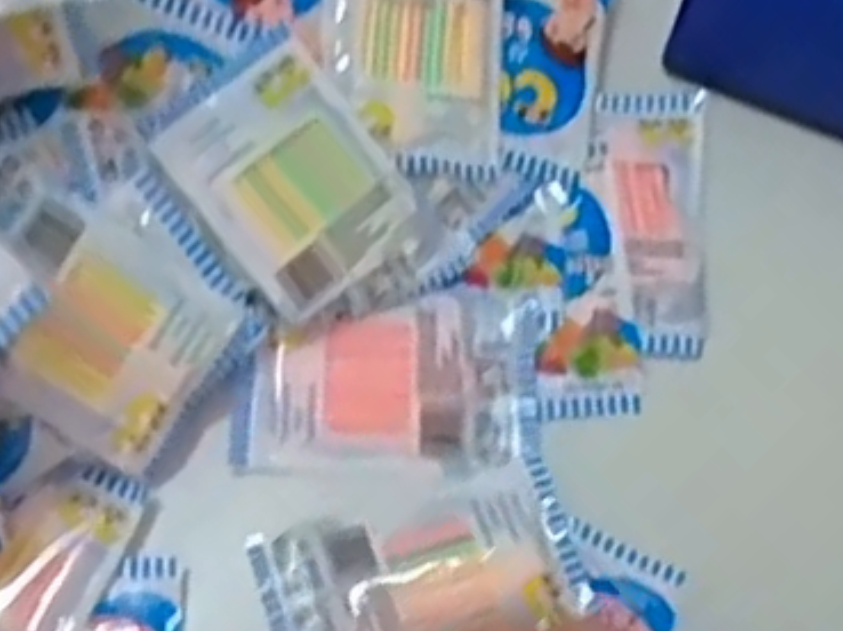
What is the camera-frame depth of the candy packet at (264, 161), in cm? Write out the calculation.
Edge pixels: (210, 80), (364, 277)
Physical span parallel to the image plane ≈ 8.2 cm
Apparent span = √((364 − 210)² + (277 − 80)²) = 250 px
Focal length ≈ 1300 px
Distance = focal length × physical span / apparent span = 1300 × 8.2 / 250 = 42.6 cm
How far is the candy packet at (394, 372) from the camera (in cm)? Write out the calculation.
Edge pixels: (233, 415), (539, 425)
Physical span parallel to the image plane ≈ 10.6 cm
Apparent span = √((539 − 233)² + (425 − 415)²) = 306 px
Distance = focal length × physical span / apparent span = 1300 × 10.6 / 306 = 45.0 cm
